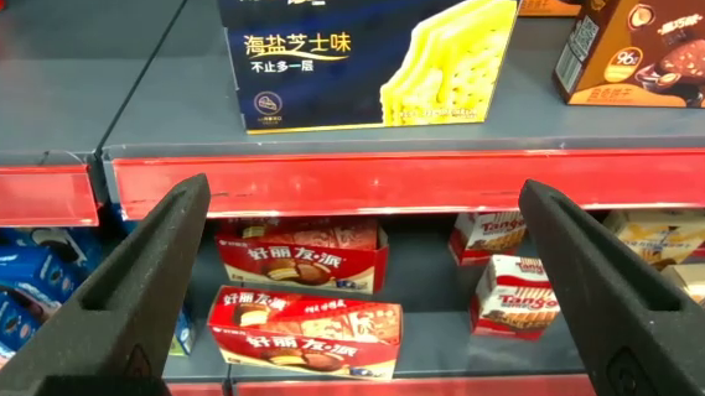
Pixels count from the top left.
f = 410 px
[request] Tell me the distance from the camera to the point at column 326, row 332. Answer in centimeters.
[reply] 50.6 cm
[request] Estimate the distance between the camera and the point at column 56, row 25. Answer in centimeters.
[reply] 38.5 cm
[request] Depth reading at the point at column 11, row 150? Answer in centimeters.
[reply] 25.5 cm
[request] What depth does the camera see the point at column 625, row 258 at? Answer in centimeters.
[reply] 8.9 cm
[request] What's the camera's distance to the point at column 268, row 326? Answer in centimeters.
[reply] 50.9 cm
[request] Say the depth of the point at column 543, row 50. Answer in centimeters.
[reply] 35.6 cm
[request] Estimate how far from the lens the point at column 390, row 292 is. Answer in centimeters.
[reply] 66.3 cm
